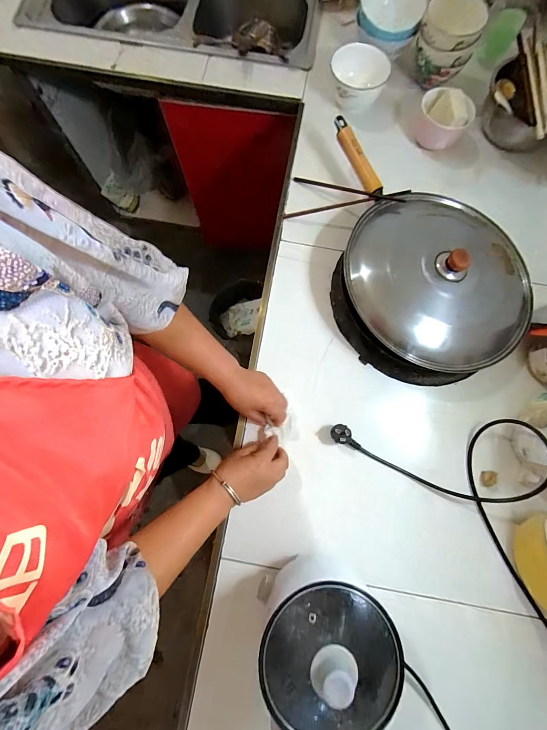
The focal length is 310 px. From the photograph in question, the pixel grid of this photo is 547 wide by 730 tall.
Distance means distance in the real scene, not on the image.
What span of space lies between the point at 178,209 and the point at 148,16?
583mm

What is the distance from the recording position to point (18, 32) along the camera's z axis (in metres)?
0.785

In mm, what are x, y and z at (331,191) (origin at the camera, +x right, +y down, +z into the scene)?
(121, -359, 634)

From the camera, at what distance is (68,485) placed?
0.221 metres

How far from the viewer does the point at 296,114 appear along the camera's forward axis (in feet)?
2.466

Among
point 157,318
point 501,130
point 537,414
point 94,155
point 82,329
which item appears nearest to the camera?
point 82,329

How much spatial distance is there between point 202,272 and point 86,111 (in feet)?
2.360

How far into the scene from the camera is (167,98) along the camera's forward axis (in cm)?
79.3

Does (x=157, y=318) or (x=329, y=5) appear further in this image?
(x=329, y=5)

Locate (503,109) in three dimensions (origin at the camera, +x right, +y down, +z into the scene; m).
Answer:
(0.468, -0.517, 0.623)

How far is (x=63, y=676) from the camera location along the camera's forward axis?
0.728 feet

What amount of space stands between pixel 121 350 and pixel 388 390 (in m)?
0.471

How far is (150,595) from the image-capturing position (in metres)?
0.320

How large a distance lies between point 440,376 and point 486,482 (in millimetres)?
193

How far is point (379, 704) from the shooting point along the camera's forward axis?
361mm

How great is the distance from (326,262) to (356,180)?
0.165m

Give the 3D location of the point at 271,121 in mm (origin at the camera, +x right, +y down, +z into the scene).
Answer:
(-4, -635, 800)

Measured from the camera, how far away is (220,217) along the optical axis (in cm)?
111.1

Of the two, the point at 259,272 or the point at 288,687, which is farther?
the point at 259,272

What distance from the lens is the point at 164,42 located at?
761 mm

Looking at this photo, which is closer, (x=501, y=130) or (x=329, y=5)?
(x=501, y=130)

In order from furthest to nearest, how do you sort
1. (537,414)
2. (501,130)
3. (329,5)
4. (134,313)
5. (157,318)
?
(329,5)
(501,130)
(537,414)
(157,318)
(134,313)

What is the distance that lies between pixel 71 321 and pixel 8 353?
0.053 meters
